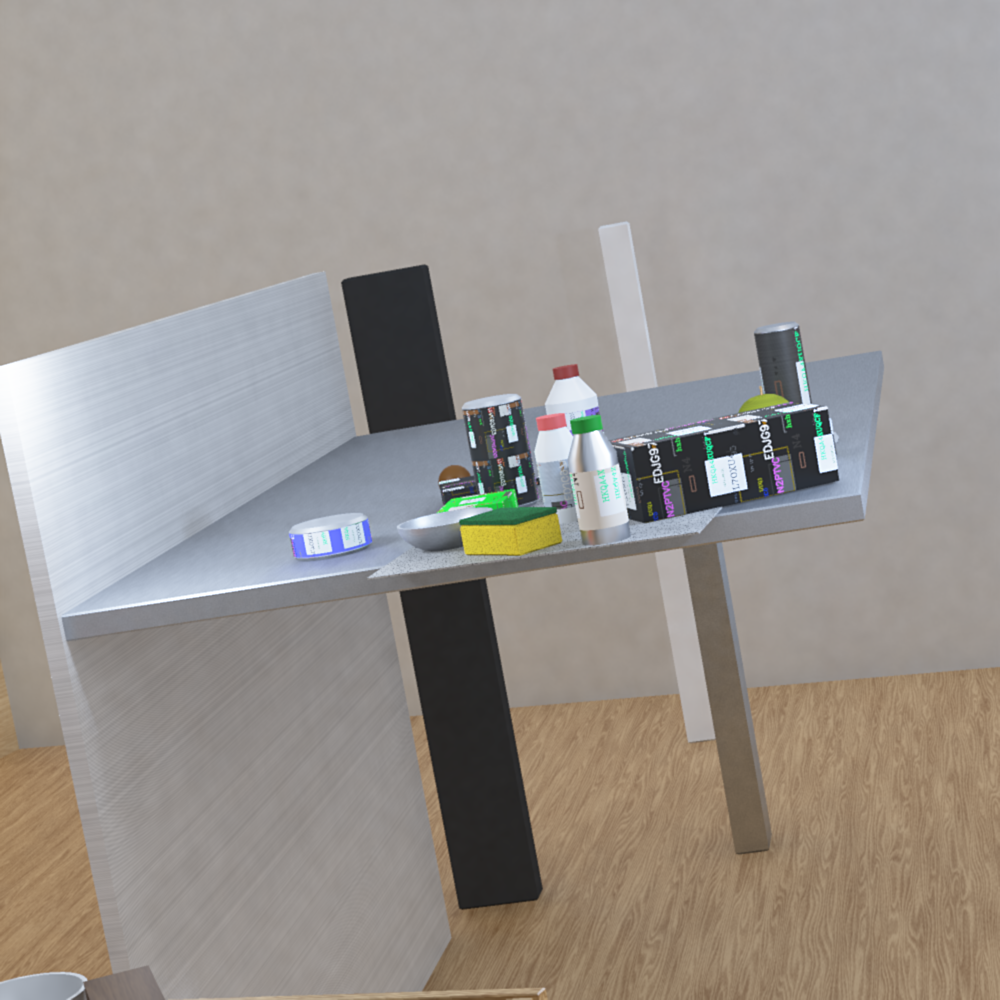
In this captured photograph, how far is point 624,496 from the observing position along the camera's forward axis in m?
2.53

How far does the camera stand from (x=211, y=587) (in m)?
2.60

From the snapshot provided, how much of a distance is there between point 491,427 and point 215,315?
69.7 centimetres

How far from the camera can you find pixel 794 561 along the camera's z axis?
5380 mm

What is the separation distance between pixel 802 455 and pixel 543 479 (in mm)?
268

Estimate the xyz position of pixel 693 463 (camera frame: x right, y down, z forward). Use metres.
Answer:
(0.191, -0.036, 2.491)

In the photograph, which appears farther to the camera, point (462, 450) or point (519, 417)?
point (462, 450)

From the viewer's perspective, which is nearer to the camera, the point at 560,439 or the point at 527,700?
the point at 560,439

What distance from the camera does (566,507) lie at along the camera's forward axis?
2.58m

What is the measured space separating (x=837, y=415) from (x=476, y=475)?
1.815 ft

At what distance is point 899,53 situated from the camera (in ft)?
16.68

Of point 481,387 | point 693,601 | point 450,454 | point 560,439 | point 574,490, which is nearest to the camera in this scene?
point 574,490

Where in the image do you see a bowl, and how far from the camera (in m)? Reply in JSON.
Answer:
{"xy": [437, 529], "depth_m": 2.519}

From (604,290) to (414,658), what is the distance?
151.1cm

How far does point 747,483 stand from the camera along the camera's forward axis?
250.7cm

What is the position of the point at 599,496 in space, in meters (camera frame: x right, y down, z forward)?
(0.094, -0.003, 2.395)

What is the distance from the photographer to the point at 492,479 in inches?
108.09

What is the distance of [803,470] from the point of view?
2.52 meters
